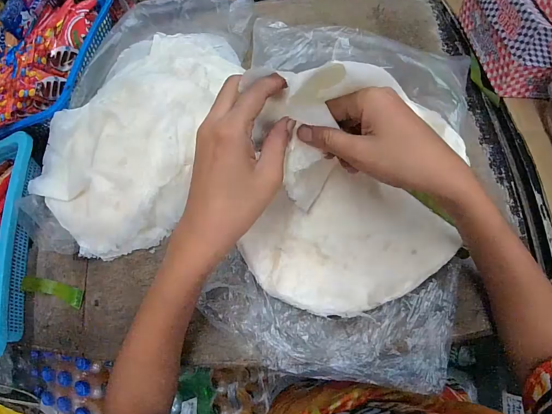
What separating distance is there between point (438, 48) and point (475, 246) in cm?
30.1

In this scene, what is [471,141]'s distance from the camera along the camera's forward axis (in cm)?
33.6

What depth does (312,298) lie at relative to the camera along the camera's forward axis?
0.28m

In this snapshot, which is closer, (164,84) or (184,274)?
(184,274)

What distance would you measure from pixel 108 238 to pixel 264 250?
17.5 cm

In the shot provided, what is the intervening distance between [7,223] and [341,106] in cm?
39.1

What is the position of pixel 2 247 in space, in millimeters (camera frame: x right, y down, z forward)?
(-329, 45, 301)

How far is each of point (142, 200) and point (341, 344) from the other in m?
0.23

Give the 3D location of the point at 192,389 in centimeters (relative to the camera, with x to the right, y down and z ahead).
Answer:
(-15.7, 32.9, 53.1)

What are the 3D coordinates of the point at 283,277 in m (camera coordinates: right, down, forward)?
(0.006, 0.062, 0.290)

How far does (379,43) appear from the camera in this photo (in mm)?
357

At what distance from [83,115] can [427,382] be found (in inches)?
18.55

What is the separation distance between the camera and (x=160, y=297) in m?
0.23

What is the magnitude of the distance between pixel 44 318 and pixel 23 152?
0.21 m

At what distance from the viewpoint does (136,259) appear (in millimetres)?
335

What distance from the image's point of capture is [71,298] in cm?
32.9

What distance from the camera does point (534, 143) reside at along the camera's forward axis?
0.30 meters

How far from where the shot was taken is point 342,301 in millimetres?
274

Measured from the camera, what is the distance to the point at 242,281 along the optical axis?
30.1cm
